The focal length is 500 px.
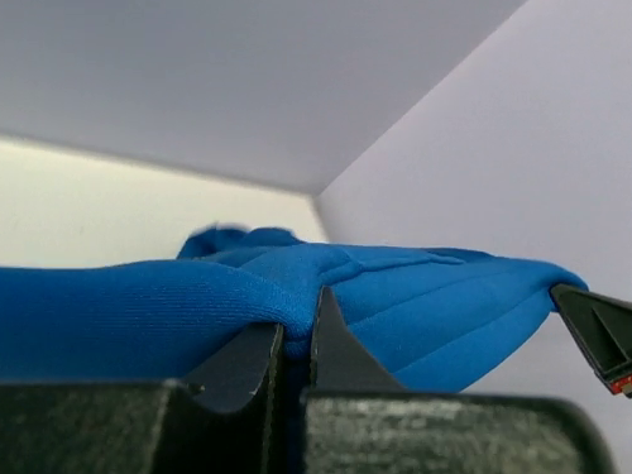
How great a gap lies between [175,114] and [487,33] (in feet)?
1.83

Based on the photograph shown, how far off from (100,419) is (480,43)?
97.2 cm

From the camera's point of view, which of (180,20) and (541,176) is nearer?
(180,20)

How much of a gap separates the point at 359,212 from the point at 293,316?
0.94 meters

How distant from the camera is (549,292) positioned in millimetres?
409

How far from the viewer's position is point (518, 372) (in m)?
0.81

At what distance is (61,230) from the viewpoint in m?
0.69

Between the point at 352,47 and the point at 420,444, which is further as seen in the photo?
the point at 352,47

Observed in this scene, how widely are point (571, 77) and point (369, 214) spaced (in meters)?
0.44

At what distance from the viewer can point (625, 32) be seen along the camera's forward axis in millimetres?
727

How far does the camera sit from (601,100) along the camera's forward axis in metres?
0.75

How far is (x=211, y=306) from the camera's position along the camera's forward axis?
11.1cm

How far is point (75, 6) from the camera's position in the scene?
555mm

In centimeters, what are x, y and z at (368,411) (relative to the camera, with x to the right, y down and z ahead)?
(0.3, 1.1, 3.2)

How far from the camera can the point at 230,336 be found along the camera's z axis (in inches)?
4.32

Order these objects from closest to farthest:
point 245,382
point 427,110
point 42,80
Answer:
point 245,382
point 42,80
point 427,110

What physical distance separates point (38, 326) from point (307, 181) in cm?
95.3

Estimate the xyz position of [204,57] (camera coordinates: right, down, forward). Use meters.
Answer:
(-0.154, -0.247, 0.680)

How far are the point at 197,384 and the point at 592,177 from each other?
81.6 cm

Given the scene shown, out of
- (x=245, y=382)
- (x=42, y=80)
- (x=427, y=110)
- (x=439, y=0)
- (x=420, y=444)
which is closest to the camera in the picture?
(x=420, y=444)

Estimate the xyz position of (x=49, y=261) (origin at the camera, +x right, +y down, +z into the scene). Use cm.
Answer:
(-34.7, 3.1, 64.8)

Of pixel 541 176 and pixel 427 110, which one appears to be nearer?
pixel 541 176

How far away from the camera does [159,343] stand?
11.2 cm
